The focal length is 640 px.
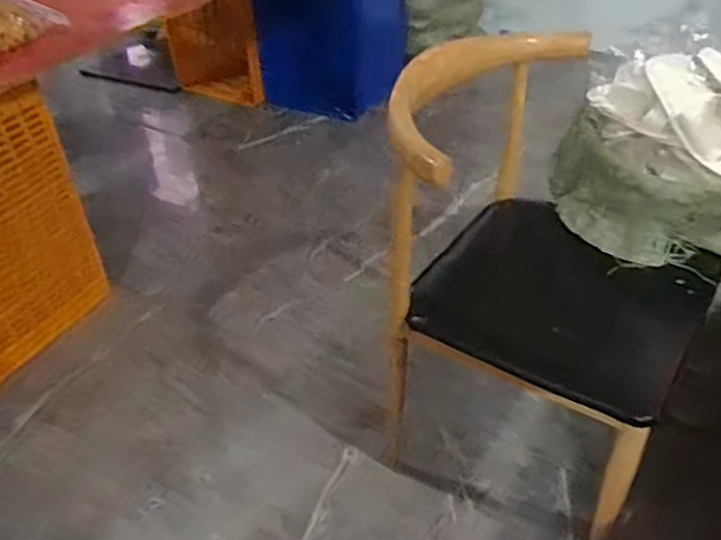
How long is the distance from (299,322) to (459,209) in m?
0.604

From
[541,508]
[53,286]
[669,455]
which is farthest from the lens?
[53,286]

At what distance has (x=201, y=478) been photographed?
127.1 cm

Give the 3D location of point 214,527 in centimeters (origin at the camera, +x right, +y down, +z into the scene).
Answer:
(-27.7, 48.7, 120.5)

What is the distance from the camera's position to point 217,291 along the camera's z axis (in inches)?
73.66

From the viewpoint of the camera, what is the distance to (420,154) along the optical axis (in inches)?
31.61

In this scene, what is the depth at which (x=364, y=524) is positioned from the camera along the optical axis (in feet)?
3.970

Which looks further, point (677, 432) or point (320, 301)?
point (320, 301)

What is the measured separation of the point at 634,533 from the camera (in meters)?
1.301

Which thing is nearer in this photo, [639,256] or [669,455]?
[639,256]

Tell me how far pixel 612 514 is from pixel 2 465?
126.2 cm

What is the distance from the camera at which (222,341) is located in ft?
6.358

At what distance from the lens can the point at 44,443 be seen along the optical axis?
55.93 inches

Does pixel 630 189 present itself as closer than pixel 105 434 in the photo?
Yes

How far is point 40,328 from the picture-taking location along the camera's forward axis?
1.581 m

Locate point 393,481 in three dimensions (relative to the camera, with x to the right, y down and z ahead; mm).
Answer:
(66, 421, 1278)

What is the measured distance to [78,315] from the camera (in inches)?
65.11

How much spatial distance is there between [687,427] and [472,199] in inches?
36.40

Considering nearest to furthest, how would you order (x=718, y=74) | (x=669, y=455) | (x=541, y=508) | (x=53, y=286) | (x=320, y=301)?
(x=718, y=74)
(x=541, y=508)
(x=669, y=455)
(x=53, y=286)
(x=320, y=301)

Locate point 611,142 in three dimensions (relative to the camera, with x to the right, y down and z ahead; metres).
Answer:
(0.448, -0.228, 1.169)

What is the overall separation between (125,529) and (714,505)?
1.133 meters

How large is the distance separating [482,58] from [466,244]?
13.12 inches

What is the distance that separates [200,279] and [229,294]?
0.098m
